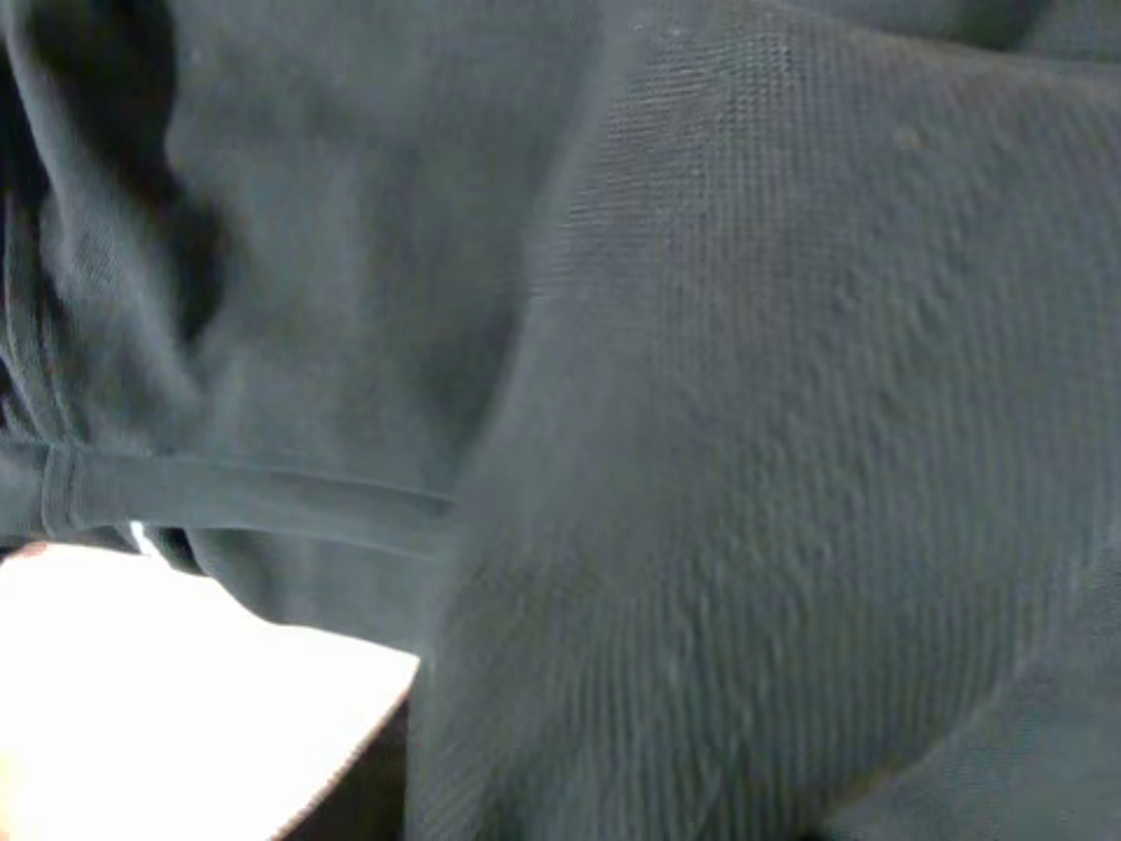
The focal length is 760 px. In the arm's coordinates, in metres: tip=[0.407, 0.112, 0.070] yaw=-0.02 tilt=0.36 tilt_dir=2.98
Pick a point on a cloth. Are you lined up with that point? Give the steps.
Cloth: pixel (314, 328)
Spot straight below the gripper: (693, 453)
Gap right in the picture: about -0.077 m
Gap up in the picture: about 0.025 m
Picture right, in the arm's axes = (cos(yaw), sin(yaw)) = (cos(-0.02), sin(-0.02)) = (1.000, -0.020)
Picture up, in the arm's axes = (-sin(yaw), cos(yaw)) = (0.020, 1.000)
Move = gap right * picture right + gap up * picture up = -0.077 * (1.000, -0.020) + 0.025 * (0.020, 1.000) = (-0.076, 0.027) m
New position = tip + move = (0.407, 0.112) + (-0.076, 0.027) = (0.331, 0.139) m
Length of the move = sqrt((-0.076)^2 + 0.027^2) = 0.081 m
Lined up (within 0.02 m)? 0.081 >= 0.02, so no
